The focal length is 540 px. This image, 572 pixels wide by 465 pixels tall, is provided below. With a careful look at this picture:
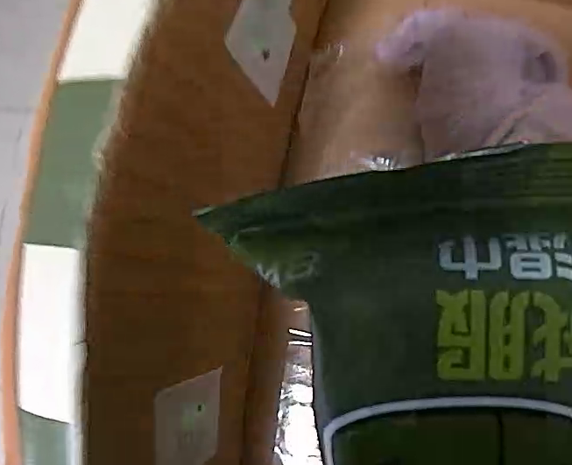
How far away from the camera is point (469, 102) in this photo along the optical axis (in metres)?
0.141

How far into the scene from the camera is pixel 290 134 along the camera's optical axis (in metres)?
0.188

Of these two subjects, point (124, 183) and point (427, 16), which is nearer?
point (124, 183)

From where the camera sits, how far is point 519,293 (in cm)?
5.9

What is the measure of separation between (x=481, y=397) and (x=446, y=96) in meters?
0.104

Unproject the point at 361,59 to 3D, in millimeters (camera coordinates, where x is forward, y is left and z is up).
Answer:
(191, -24, 64)

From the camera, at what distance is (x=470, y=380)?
0.202 feet

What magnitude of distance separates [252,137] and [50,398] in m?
0.148

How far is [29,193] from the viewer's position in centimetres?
22.8

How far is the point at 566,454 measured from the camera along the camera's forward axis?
2.37 inches

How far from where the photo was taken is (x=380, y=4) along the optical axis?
0.191 meters

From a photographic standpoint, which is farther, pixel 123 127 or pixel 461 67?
pixel 461 67

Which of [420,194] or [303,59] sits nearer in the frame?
[420,194]

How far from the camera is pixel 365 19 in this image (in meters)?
0.192

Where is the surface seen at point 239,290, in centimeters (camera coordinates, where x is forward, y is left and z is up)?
(16.8, 1.5, -1.7)

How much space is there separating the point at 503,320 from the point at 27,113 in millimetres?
1215

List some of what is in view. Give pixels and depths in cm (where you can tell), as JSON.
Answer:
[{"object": "dark green packet", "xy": [464, 355], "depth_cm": 6.1}, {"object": "open cardboard box", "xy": [201, 198]}]

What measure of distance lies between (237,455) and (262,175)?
0.313 feet
